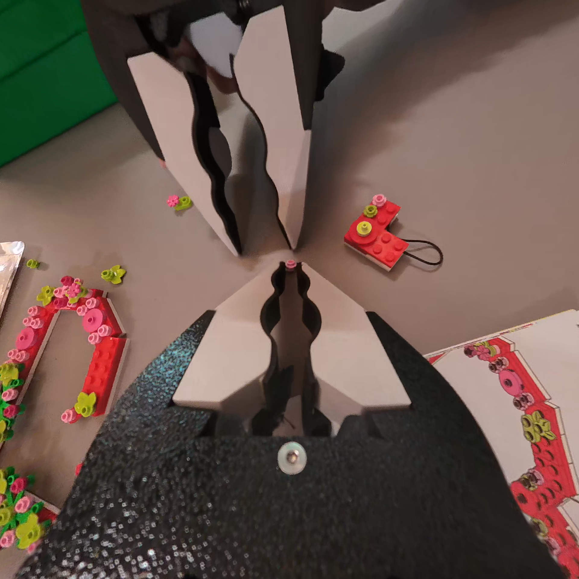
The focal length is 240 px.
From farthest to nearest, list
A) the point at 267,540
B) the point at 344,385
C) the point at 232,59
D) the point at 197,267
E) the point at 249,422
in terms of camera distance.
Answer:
the point at 197,267 → the point at 249,422 → the point at 232,59 → the point at 344,385 → the point at 267,540

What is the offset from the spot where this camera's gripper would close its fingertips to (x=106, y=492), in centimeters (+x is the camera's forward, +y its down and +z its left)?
(-10.4, 5.5, 3.6)

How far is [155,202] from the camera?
0.197 metres

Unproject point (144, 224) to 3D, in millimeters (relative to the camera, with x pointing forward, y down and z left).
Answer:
(193, -52, 116)

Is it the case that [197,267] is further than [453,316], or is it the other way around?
[197,267]

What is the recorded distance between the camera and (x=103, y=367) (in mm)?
155

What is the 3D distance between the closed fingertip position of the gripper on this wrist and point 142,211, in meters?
0.137

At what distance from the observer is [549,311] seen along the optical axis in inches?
4.74

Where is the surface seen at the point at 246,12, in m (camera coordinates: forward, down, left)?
(0.096, -0.110, 0.017)

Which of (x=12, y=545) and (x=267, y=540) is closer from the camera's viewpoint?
(x=267, y=540)

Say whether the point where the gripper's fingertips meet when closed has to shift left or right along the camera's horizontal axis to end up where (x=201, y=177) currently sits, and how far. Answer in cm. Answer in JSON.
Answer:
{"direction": "left", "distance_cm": 4.7}

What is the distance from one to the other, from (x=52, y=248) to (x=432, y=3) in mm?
363

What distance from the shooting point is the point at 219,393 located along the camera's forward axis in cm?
6.6

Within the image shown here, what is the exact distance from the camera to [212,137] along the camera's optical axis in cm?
14.1

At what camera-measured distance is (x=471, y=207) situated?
0.141 meters

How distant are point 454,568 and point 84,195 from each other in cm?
30.3

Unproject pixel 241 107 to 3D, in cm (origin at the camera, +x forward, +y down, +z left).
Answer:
(20.2, -15.2, 4.0)

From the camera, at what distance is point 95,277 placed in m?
0.190

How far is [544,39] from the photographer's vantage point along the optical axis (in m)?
0.157

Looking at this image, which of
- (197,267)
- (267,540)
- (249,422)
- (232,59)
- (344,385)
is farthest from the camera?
(197,267)

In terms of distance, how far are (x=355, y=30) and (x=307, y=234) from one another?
0.591ft

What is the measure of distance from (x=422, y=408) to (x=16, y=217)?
1.155 ft

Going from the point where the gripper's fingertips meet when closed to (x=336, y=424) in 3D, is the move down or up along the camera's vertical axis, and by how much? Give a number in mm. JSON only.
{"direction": "down", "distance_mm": 56}

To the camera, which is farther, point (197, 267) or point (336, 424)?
point (197, 267)

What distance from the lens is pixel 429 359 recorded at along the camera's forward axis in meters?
0.125

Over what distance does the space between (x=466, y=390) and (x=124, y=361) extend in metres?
0.204
